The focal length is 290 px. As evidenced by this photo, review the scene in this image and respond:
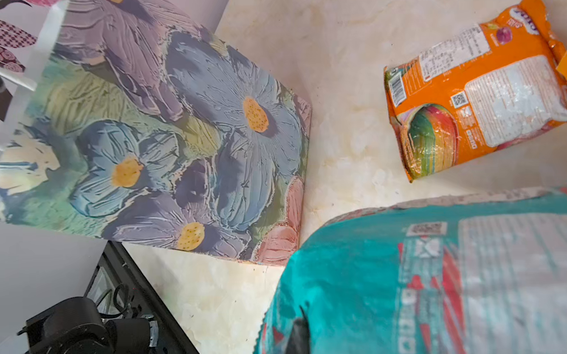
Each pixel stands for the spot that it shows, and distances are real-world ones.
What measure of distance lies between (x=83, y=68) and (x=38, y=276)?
2.183 ft

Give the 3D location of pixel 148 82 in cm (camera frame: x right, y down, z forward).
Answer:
(-9.4, -6.3, 21.1)

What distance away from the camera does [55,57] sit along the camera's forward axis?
0.557ft

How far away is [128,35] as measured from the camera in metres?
0.20

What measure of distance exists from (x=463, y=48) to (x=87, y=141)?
0.31 meters

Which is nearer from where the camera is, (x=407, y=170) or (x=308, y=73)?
(x=407, y=170)

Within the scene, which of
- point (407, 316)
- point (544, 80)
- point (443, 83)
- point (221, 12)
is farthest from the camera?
point (221, 12)

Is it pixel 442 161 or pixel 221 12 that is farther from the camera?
pixel 221 12

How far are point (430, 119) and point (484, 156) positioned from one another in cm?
5.6

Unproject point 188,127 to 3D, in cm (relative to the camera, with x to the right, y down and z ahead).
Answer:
(-7.4, -3.7, 23.3)

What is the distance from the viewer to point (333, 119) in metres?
0.37

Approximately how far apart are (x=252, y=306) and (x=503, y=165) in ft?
1.04

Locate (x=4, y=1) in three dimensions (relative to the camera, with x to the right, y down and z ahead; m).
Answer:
(-0.464, -0.278, 0.517)

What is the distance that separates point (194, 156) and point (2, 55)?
538 mm

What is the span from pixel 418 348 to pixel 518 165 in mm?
234

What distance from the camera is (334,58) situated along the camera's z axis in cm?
40.4

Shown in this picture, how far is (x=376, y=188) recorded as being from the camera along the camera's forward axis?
12.03 inches

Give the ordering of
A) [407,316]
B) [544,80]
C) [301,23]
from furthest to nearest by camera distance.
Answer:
[301,23]
[544,80]
[407,316]

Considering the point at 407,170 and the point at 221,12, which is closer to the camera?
the point at 407,170

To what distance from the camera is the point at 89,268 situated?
714 millimetres

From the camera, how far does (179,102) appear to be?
0.23 metres

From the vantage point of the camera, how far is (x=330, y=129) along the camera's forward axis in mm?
372

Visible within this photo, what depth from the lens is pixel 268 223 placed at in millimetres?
303
